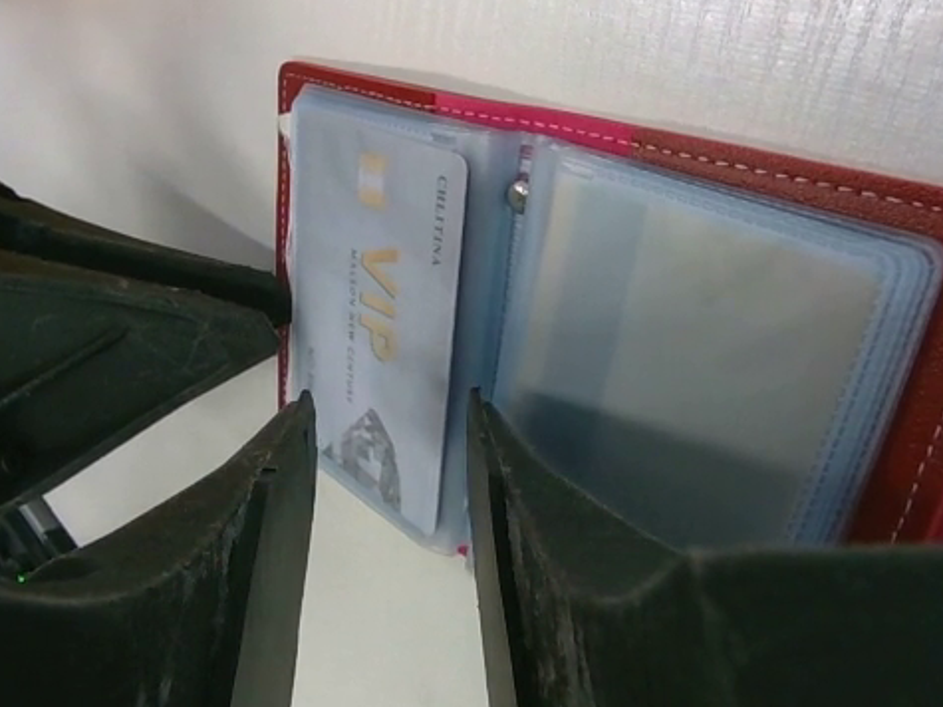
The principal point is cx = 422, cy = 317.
Question: Give the vector from the gripper fingertips to the pale silver credit card in cm, in the camera frame with x right, y down, z forward.
Answer: [-0.3, -4.6, 1.5]

